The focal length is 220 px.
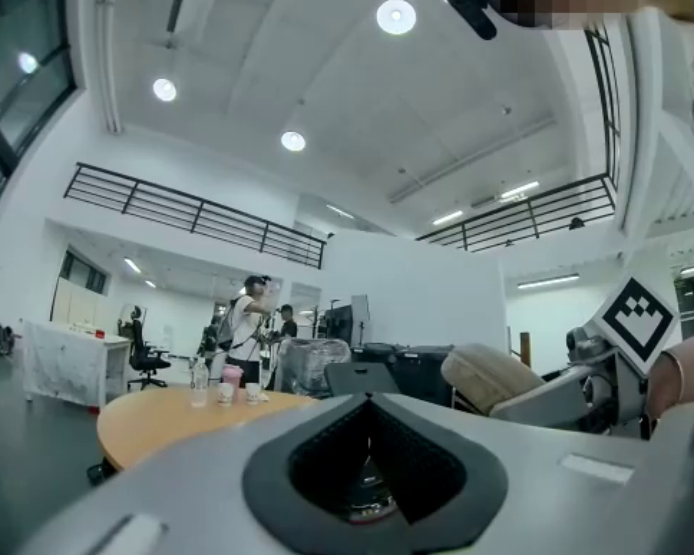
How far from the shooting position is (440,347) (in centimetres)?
167.7

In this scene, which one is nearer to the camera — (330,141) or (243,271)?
(243,271)

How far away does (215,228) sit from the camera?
13.747 feet

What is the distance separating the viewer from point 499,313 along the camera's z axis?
6.216 ft

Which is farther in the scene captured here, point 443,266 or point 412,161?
point 412,161

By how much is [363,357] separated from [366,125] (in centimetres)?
521.2

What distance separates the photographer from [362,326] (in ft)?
10.279

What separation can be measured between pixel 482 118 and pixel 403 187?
3185 mm

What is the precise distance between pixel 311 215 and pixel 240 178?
104.76 inches

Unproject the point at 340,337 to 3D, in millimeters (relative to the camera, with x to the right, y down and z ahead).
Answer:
(-115, 984, 3459)

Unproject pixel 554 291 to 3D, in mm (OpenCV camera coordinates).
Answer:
(4265, 238, 3322)

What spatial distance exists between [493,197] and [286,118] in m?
6.420

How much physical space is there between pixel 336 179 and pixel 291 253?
8.892 ft

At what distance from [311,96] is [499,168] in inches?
211.04

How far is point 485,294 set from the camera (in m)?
2.073

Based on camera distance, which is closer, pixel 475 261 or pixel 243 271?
pixel 475 261

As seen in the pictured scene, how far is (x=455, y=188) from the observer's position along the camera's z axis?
627.4cm

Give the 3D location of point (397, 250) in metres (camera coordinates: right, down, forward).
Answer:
(0.813, -0.446, 3.408)

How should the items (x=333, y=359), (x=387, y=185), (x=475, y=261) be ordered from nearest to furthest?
(x=333, y=359) → (x=475, y=261) → (x=387, y=185)

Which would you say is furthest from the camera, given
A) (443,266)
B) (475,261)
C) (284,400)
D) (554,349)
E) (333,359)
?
(554,349)

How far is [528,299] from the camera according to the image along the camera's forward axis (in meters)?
3.739

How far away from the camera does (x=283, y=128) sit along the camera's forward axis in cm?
485.9

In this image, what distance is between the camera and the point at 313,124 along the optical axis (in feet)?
15.590
